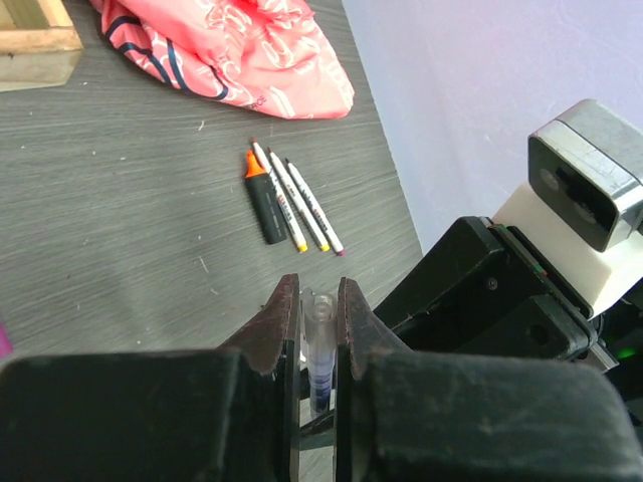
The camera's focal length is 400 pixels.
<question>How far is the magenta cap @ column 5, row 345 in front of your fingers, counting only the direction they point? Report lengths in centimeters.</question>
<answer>2.1 cm</answer>
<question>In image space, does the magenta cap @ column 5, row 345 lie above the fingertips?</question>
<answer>no</answer>
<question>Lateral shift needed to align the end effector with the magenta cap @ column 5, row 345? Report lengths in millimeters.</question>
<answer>193 mm left</answer>
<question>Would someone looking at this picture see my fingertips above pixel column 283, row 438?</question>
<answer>yes</answer>
